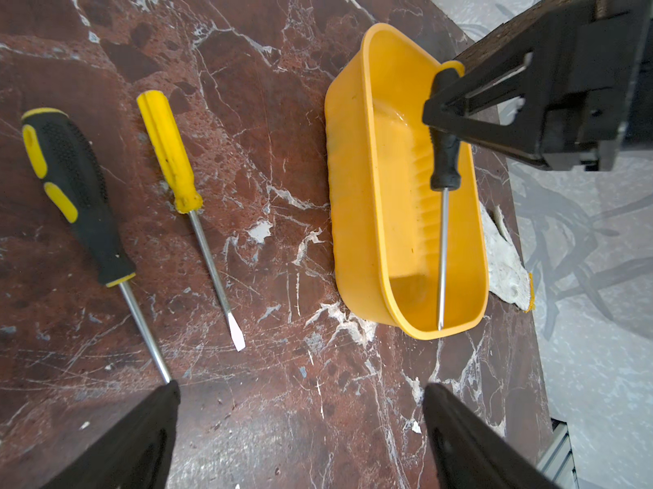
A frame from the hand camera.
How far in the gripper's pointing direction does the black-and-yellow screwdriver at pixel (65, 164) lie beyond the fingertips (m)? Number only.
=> 0.067
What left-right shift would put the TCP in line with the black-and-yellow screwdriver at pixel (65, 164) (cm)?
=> left 10.8
